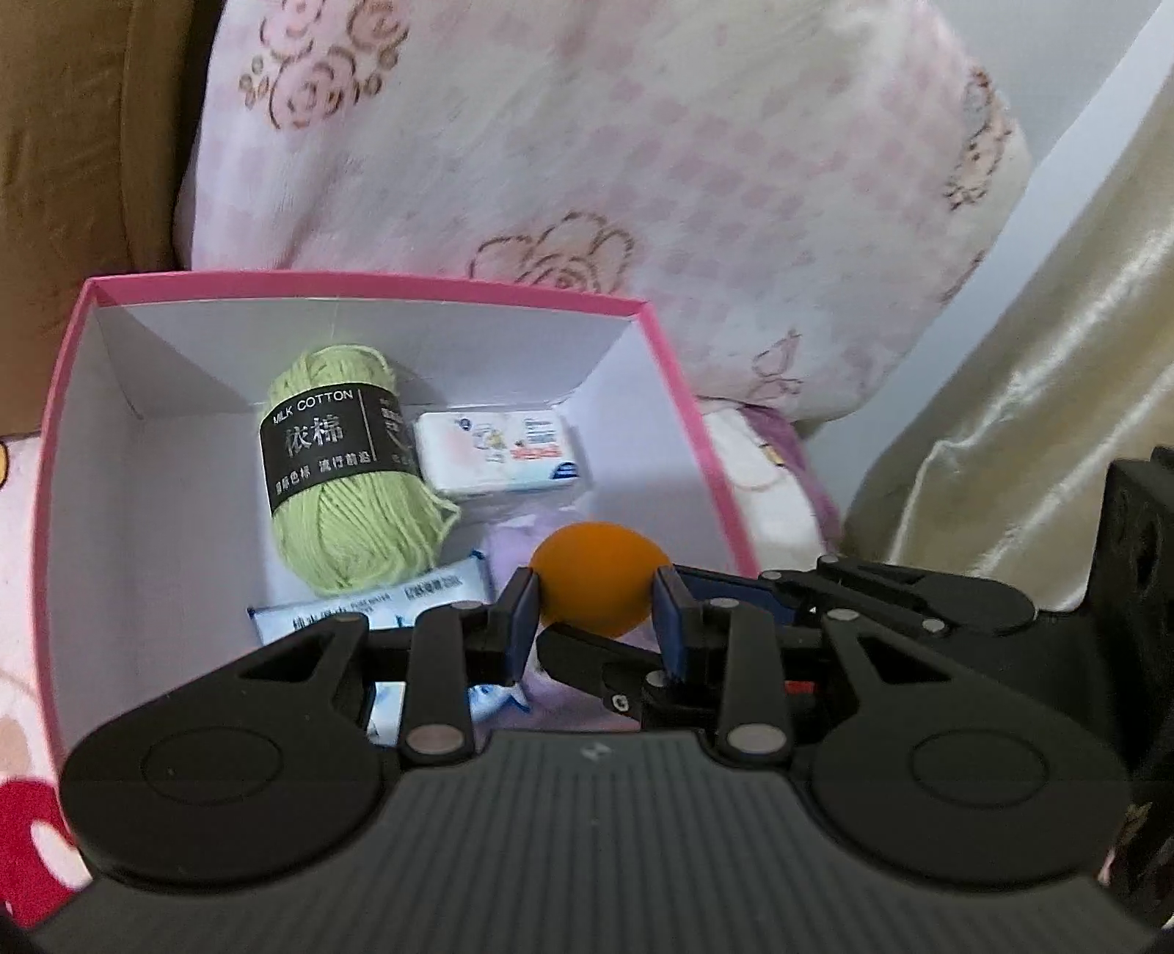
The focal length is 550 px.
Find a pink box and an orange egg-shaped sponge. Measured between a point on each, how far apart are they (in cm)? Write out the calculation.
Pink box: pixel (152, 544), depth ≈ 20.7 cm
Orange egg-shaped sponge: pixel (596, 571), depth ≈ 15.3 cm
Offset across the image ≈ 22.3 cm
Depth offset = 20.7 − 15.3 = 5.4 cm
Distance = √(offset across the image² + depth offset²) = √(22.3² + 5.4²) = 22.9 cm
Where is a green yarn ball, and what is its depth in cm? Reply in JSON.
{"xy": [356, 531], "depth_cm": 20.7}
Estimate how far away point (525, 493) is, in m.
0.283
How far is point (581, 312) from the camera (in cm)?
28.8
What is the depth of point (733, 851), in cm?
4.3
